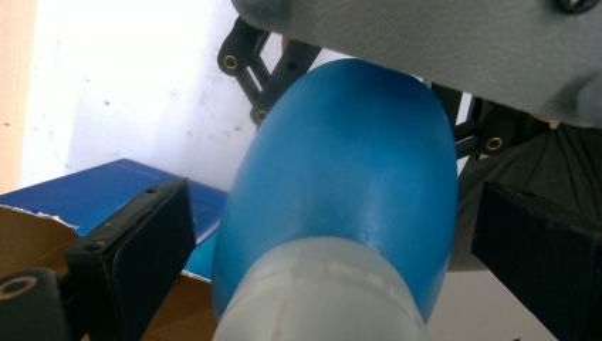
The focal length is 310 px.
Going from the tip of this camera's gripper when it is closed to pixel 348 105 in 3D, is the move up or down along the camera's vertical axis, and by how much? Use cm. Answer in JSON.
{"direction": "up", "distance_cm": 2.4}

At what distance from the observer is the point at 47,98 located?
14.25 inches

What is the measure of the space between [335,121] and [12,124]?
0.469 metres

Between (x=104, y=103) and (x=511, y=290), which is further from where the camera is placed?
(x=104, y=103)

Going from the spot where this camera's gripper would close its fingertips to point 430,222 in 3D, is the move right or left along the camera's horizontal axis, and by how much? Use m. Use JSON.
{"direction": "right", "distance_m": 0.022}

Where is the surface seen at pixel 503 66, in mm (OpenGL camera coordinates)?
(41, 21, -63)

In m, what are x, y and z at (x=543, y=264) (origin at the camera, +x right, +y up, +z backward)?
(0.056, -0.022, -0.071)

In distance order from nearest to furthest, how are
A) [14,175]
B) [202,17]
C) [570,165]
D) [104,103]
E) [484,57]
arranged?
[484,57]
[202,17]
[104,103]
[14,175]
[570,165]

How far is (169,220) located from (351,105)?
2.27 inches

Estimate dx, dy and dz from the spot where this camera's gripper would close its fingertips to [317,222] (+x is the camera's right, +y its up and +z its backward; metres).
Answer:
(-0.006, -0.004, 0.044)

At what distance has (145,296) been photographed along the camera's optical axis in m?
0.072

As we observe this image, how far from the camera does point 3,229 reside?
24.1cm

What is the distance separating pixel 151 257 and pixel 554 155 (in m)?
0.557

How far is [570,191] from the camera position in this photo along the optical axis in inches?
17.48

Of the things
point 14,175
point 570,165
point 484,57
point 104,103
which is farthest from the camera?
point 570,165

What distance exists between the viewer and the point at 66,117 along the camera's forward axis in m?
0.366

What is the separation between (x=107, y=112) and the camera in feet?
1.189

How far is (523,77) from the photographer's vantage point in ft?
0.206

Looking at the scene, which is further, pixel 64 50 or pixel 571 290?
pixel 64 50

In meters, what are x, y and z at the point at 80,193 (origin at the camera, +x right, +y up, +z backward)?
(-0.190, -0.020, -0.262)

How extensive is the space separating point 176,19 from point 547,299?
378mm

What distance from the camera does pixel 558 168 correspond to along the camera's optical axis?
0.447m

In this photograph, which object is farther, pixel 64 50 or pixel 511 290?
pixel 64 50

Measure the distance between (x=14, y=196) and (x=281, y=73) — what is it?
0.232m

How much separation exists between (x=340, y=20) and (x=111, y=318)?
0.078m

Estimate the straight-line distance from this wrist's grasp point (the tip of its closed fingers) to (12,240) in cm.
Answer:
28.8

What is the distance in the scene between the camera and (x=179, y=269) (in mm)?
89
